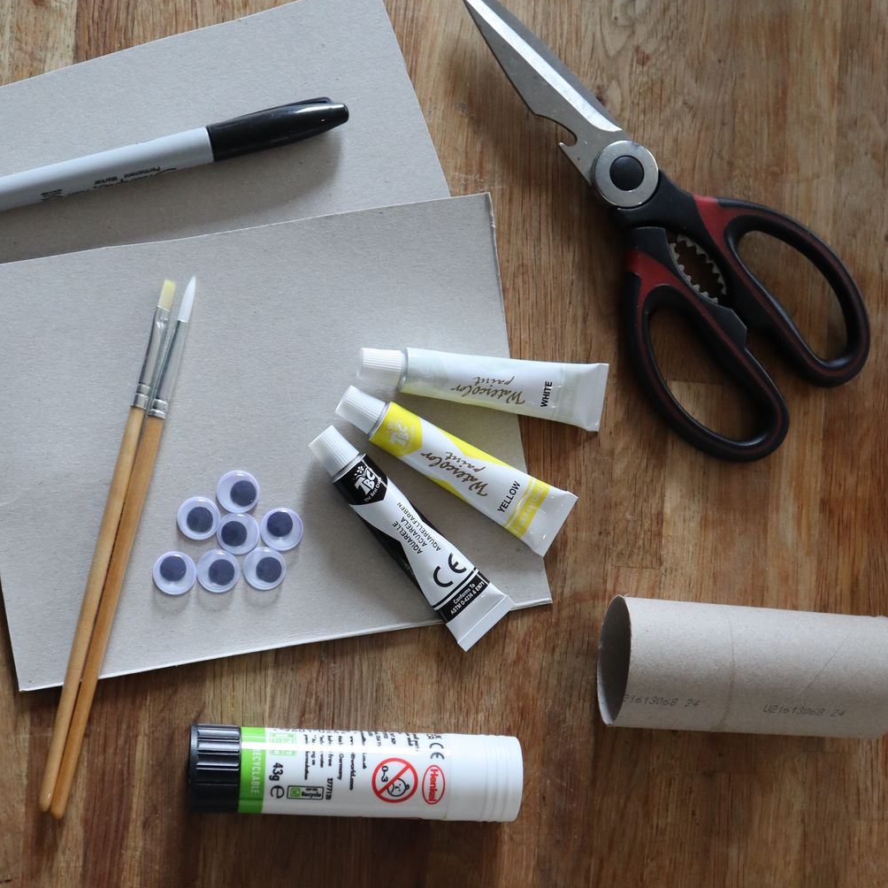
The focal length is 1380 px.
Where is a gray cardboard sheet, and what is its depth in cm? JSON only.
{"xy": [229, 419], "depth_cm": 47.1}
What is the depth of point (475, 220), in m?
0.482
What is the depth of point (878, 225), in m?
0.511
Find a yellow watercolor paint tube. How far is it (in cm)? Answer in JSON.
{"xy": [463, 469], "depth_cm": 46.8}
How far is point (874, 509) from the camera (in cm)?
50.8
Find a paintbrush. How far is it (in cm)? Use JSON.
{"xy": [125, 549], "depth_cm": 45.9}
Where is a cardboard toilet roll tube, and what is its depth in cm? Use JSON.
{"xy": [748, 670], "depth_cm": 46.2}
